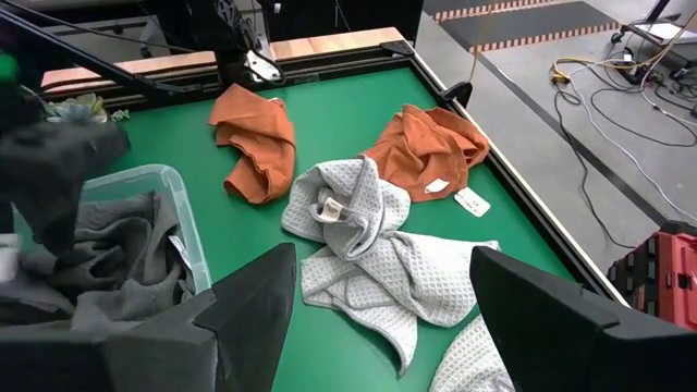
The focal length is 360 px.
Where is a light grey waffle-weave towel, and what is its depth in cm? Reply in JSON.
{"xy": [386, 273], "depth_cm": 43.1}
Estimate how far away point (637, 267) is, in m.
1.208
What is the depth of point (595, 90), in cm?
234.7
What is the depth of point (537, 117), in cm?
213.5
